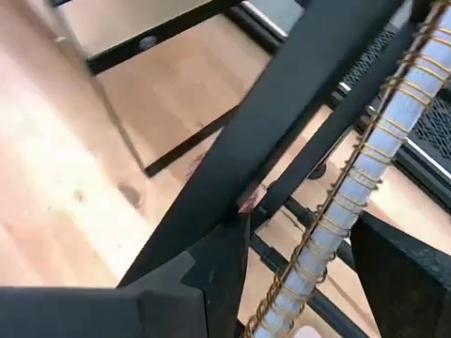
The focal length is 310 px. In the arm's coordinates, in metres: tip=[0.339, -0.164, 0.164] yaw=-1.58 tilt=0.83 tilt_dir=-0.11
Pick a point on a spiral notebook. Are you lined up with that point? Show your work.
Spiral notebook: at (363, 178)
Going straight down, the gripper lands at: (261, 280)
Offset right in the image ≈ 0.011 m
Offset up in the image ≈ 0.002 m
Image right, in the arm's axes = (cos(yaw), sin(yaw)) = (cos(-1.58), sin(-1.58)) = (-0.009, -1.000)
Image up, in the arm's axes = (-sin(yaw), cos(yaw)) = (1.000, -0.009)
Move = offset right × image right + offset up × image up = 0.011 × (-0.009, -1.000) + 0.002 × (1.000, -0.009) = (0.002, -0.011) m
Goal = tip + move = (0.339, -0.164) + (0.002, -0.011) = (0.341, -0.175) m
Distance to move = √(0.002² + (-0.011)²) = 0.011 m
Lined up (within 0.02 m)? 0.011 < 0.02, so yes
